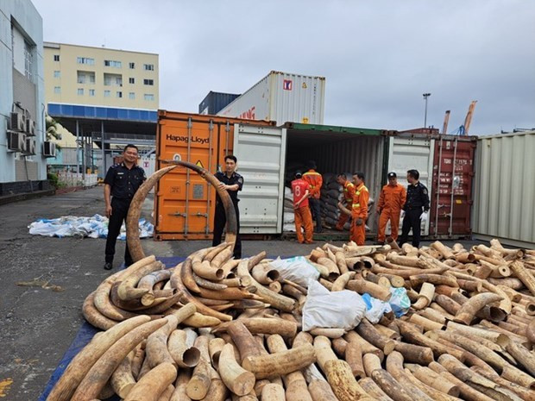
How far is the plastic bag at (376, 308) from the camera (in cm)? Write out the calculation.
Edges: (365, 309), (392, 309)
True span ≈ 23.4 cm
Span in the image = 392 − 365 = 27 px
Focal length ≈ 390 px
Depth = focal length × true span / span in the image = 390 × 23.4 / 27 = 338.0 cm
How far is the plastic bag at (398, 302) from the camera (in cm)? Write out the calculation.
Edges: (399, 287), (399, 317)
True span ≈ 29.5 cm
Span in the image = 317 − 287 = 30 px
Depth = focal length × true span / span in the image = 390 × 29.5 / 30 = 383.5 cm
